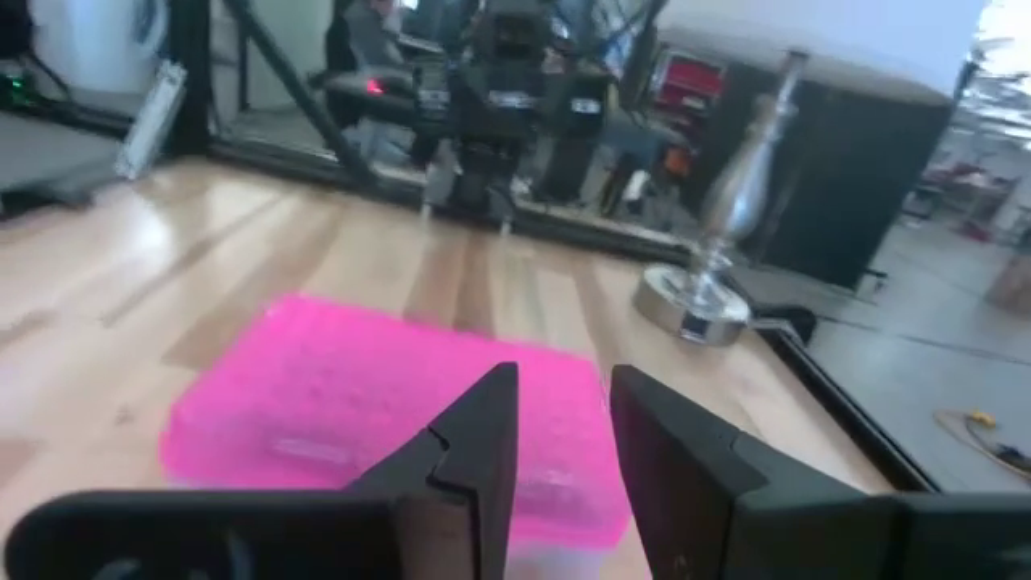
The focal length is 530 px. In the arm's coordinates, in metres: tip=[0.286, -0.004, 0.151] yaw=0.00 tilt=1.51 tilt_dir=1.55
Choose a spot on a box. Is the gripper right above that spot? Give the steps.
Box: pixel (356, 401)
Where the gripper would land: below the image
Gap right in the image ≈ -0.057 m
Gap up in the image ≈ 0.114 m
Image right, in the arm's axes = (cos(yaw), sin(yaw)) = (cos(0.00), sin(0.00)) = (1.000, 0.000)
Image up, in the arm's axes = (-sin(yaw), cos(yaw)) = (0.000, 1.000)
Move = gap right × image right + gap up × image up = -0.057 × (1.000, 0.000) + 0.114 × (0.000, 1.000) = (-0.057, 0.114) m
New position = tip + move = (0.286, -0.004) + (-0.057, 0.114) = (0.229, 0.110) m
Distance to move = √((-0.057)² + 0.114²) = 0.127 m
Lined up (within 0.02 m)? 0.127 ≥ 0.02, so no
